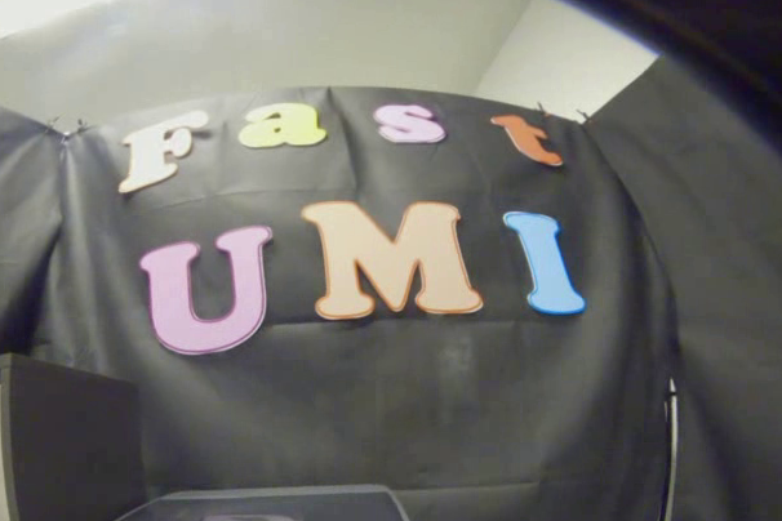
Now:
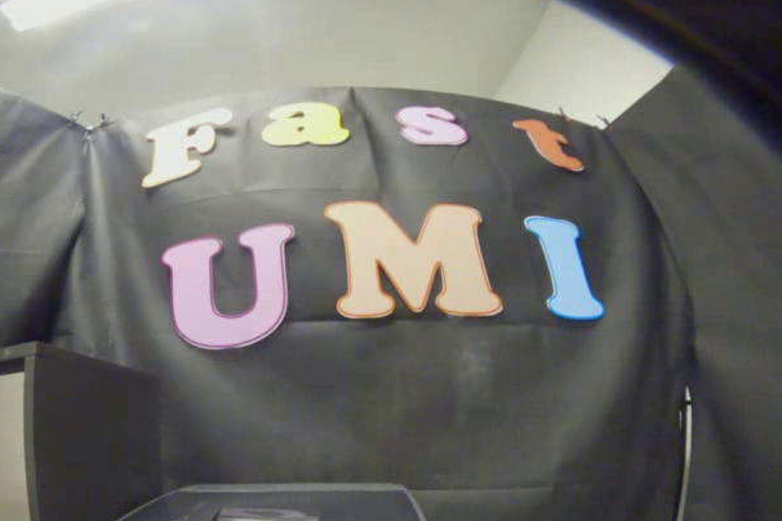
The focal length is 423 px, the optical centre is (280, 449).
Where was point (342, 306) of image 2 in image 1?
[321, 307]
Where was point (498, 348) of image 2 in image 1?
[480, 345]
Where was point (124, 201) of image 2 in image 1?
[101, 207]
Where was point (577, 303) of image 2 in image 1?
[558, 298]
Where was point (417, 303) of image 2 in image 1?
[397, 302]
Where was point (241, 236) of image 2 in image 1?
[219, 239]
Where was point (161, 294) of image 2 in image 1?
[140, 300]
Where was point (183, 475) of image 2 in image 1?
[166, 482]
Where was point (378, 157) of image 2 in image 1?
[356, 157]
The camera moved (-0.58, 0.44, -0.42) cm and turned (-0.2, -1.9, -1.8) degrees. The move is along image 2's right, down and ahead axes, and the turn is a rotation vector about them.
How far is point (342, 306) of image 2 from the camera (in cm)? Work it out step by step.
Match in image 1: (321, 307)
Lens distortion: too large to triangulate
Estimated depth: about 78.6 cm
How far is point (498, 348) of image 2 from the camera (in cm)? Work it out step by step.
Match in image 1: (480, 345)
Lens distortion: too large to triangulate
Estimated depth: about 74.5 cm
